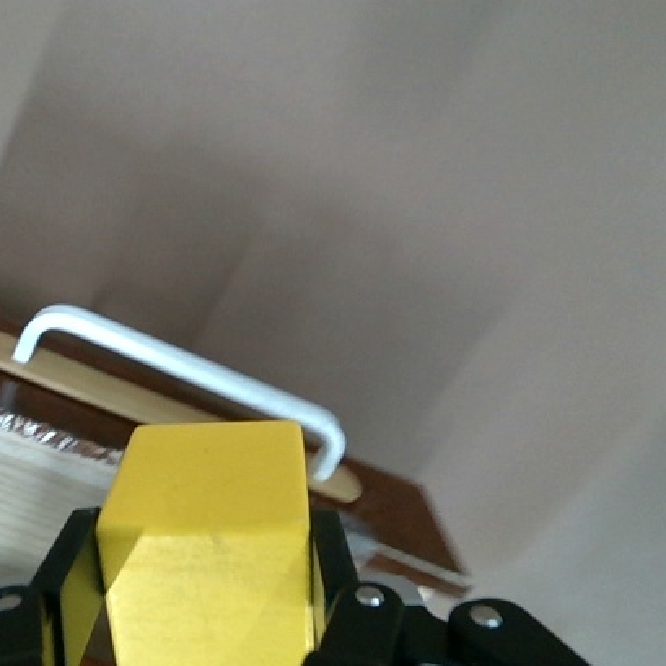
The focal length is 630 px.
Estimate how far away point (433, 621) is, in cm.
11.5
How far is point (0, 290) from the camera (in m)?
0.430
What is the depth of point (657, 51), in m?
0.384
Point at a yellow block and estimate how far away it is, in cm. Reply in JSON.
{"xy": [205, 549], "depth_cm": 13.8}
